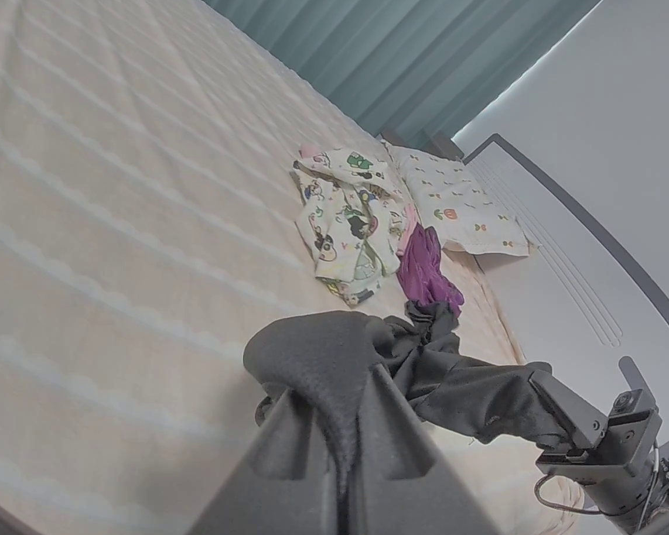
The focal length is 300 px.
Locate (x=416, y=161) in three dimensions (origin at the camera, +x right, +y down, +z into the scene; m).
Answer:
(0.348, -0.439, 1.205)

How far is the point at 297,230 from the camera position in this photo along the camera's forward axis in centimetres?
47.4

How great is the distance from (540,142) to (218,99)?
1.307m

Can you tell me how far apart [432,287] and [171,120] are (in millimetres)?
555

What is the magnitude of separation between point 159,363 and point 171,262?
0.103 meters

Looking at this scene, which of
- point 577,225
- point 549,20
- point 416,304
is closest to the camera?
point 416,304

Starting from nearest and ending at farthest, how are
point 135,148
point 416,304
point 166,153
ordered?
point 135,148 → point 166,153 → point 416,304

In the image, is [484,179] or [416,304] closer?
[416,304]

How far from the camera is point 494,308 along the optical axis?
96.2 centimetres

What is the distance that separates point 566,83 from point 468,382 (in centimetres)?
163.5

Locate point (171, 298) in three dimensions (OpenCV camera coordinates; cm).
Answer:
(-15.2, 3.4, 27.0)

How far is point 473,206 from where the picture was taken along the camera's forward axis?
100.2cm

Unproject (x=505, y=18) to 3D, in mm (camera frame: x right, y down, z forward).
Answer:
(941, -1300, 1142)

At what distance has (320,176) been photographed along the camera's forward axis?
548 millimetres

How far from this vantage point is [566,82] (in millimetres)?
1074

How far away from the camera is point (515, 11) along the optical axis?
1.108 metres

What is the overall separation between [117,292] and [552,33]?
218.8 cm

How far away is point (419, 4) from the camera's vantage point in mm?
1129

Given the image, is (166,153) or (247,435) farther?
(166,153)

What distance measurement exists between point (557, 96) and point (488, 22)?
566mm

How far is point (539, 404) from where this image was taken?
0.182 m

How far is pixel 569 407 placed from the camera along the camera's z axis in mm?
168
